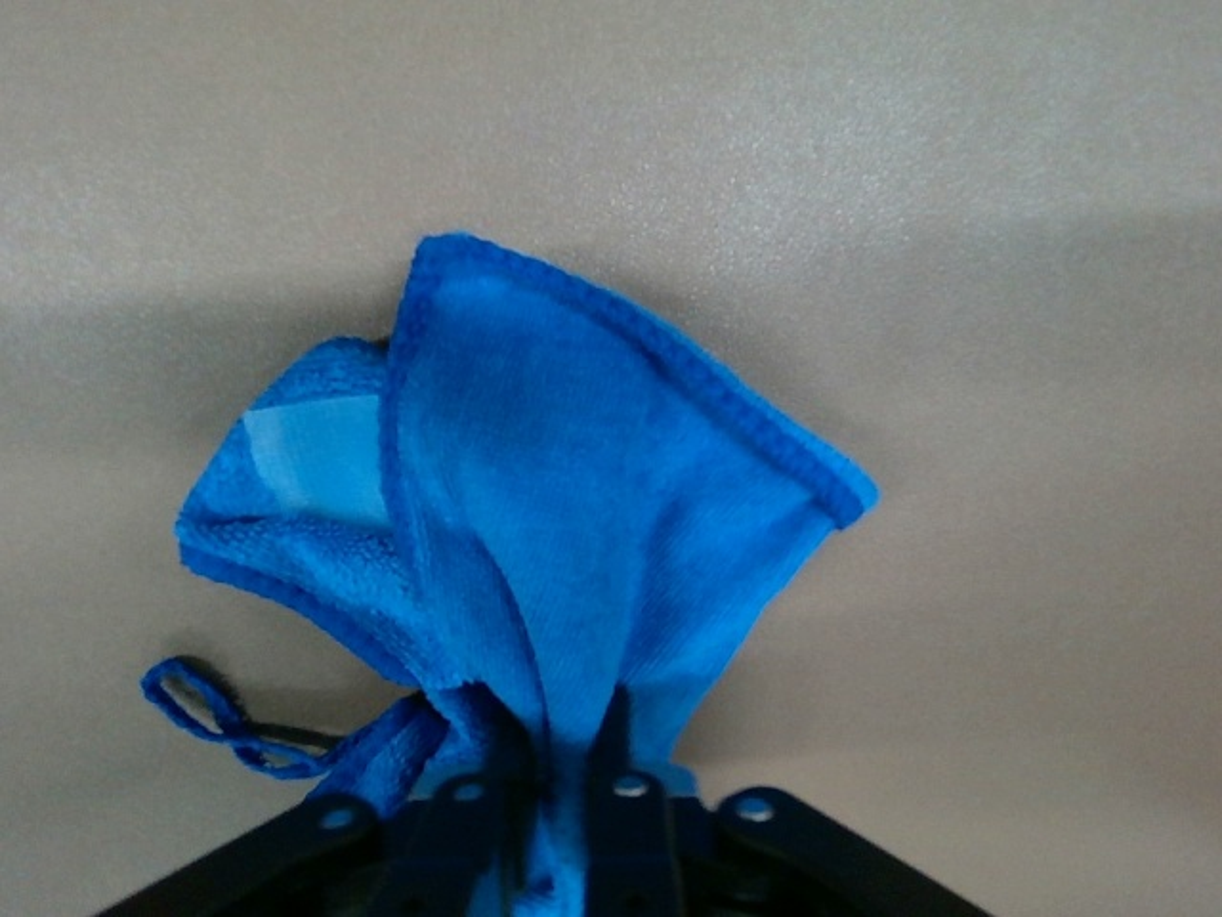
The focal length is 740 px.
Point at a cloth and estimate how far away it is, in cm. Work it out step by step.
Location: (531, 501)
Edge pixels: (264, 394), (697, 704)
Size in the image = sqrt((697 - 264)**2 + (704 - 394)**2) = 533 px
Real size ~ 10.3 cm
Depth = focal length * real size / size in the image = 740 * 10.3 / 533 = 14.3 cm
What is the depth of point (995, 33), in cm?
13.7
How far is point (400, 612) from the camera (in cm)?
13.9
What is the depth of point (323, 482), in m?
0.139
